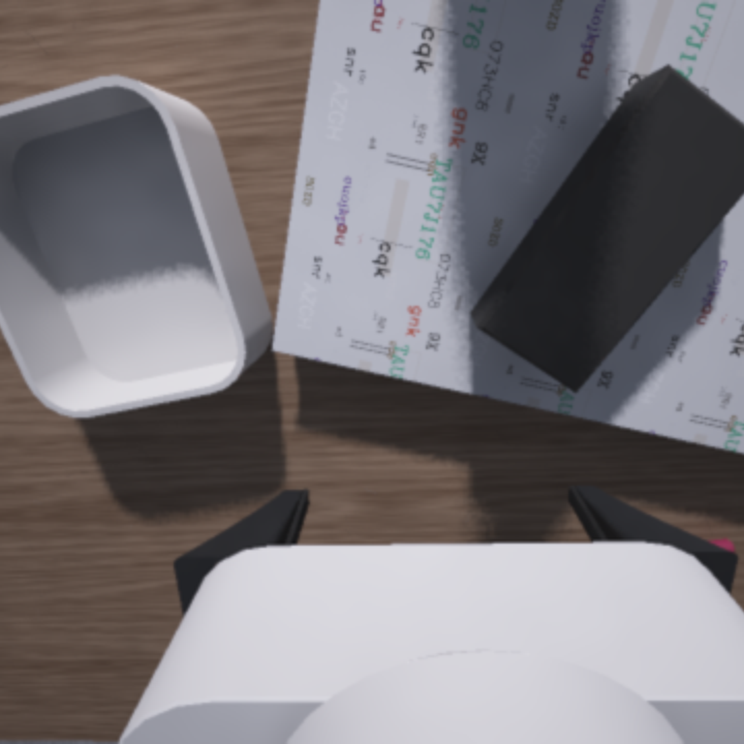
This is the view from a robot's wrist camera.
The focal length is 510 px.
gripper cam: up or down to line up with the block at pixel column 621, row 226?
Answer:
up
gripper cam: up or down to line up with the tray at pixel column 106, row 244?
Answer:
up
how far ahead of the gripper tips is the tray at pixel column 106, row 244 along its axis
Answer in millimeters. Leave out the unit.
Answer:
53
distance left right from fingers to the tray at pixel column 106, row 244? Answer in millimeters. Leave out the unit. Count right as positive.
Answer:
-121
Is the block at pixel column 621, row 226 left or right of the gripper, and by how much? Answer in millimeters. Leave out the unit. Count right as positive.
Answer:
+47
